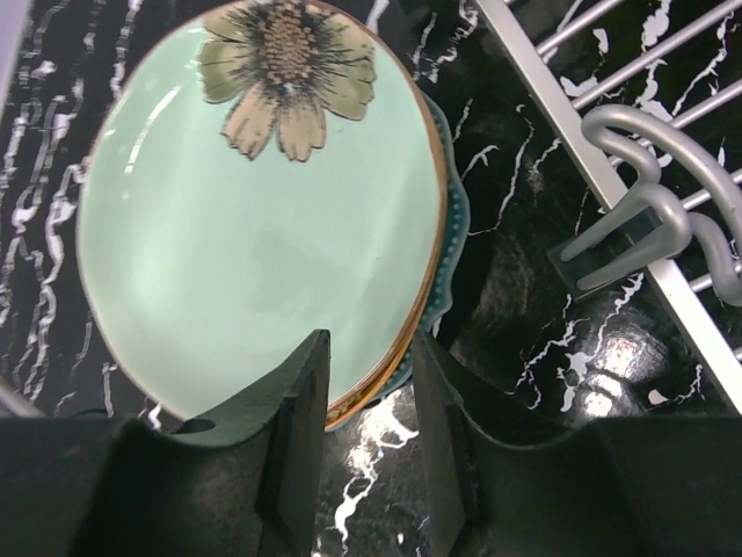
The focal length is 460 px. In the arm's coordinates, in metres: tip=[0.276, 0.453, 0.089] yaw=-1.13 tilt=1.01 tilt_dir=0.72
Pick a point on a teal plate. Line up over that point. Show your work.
Teal plate: pixel (446, 280)
Spot straight below the gripper: (403, 339)
Offset right in the picture ≈ 0.014 m
Offset up in the picture ≈ 0.023 m
Picture right, in the arm's axes = (cos(yaw), sin(yaw)) = (cos(-1.13), sin(-1.13)) = (0.427, -0.904)
Picture up, in the arm's axes = (-sin(yaw), cos(yaw)) = (0.904, 0.427)
Move = offset right · picture right + offset up · picture up = 0.014 · (0.427, -0.904) + 0.023 · (0.904, 0.427) = (0.027, -0.003) m
New position = tip + move = (0.276, 0.453) + (0.027, -0.003) = (0.303, 0.450) m
Length of the move = √(0.027² + (-0.003)²) = 0.027 m
Lined up already (within 0.02 m)? 0.027 ≥ 0.02, so no
